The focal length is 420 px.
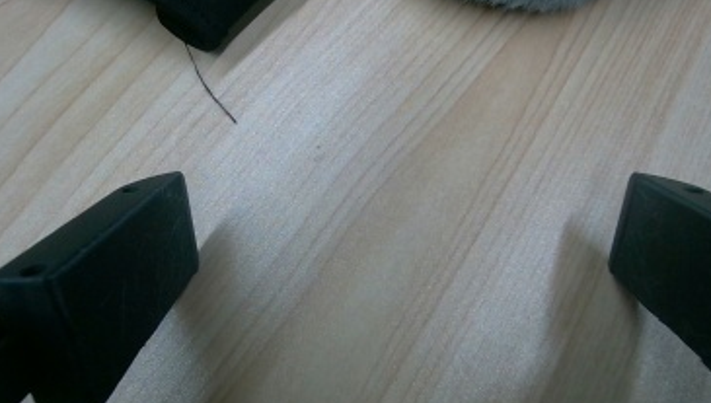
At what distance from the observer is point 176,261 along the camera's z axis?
0.08 metres

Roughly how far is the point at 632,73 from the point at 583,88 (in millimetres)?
16

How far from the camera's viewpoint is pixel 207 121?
11.1 centimetres

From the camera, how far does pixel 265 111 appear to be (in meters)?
0.11

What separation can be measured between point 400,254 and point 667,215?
0.05 metres

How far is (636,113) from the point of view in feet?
0.35

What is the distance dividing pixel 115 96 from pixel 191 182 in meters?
0.04

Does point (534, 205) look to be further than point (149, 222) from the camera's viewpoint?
Yes

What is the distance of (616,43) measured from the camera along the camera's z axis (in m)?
0.12

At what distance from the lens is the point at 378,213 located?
100mm

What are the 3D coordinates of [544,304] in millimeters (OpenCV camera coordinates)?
(42, 23, 91)

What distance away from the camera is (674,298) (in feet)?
0.23

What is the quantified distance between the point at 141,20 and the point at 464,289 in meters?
0.12

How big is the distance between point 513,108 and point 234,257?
80 mm

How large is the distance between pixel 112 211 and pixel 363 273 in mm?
51

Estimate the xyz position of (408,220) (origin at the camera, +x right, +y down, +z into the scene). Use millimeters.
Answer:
(12, 5, 99)

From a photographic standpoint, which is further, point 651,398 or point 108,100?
point 108,100

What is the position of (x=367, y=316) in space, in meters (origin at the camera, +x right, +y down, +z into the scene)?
(0.003, 0.025, 0.092)

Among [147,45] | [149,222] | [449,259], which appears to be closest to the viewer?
[149,222]

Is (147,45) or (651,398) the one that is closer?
(651,398)

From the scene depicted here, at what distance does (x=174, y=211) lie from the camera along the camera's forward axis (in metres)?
0.08

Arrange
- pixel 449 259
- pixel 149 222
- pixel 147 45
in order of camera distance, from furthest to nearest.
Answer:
pixel 147 45 > pixel 449 259 > pixel 149 222

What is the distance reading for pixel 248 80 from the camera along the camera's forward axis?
0.12m
